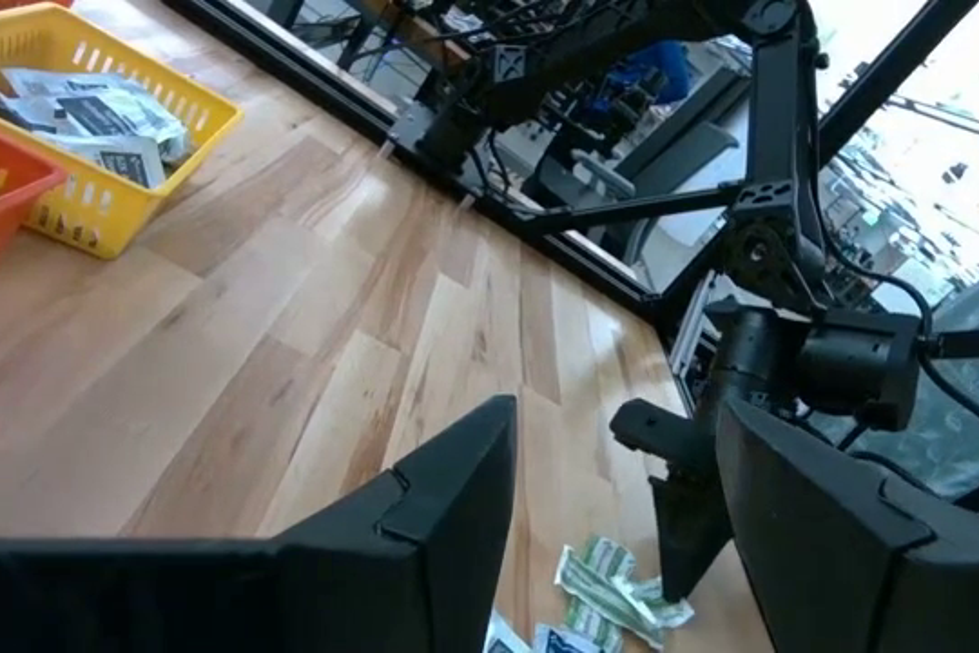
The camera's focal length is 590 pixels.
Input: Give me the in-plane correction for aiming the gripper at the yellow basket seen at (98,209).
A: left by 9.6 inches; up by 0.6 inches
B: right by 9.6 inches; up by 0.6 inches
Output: A
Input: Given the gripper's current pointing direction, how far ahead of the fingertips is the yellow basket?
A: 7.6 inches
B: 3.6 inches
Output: A
